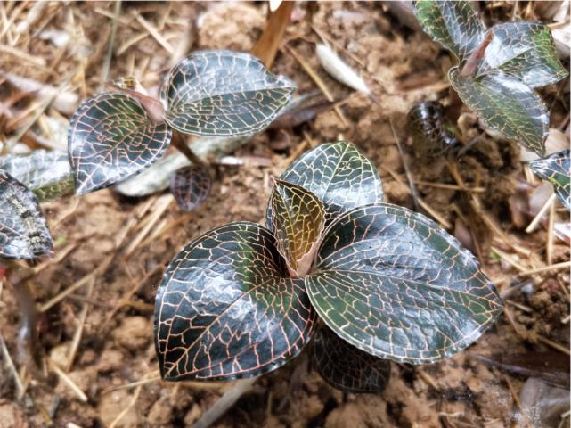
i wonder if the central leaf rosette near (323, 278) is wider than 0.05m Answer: yes
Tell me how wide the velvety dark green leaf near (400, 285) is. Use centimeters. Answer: My estimate is 3.3cm.
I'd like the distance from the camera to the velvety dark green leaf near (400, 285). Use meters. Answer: Looks like 0.187m.
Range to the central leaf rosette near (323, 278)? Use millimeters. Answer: The depth is 190mm.
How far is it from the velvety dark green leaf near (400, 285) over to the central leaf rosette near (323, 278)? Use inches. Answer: About 0.7in.
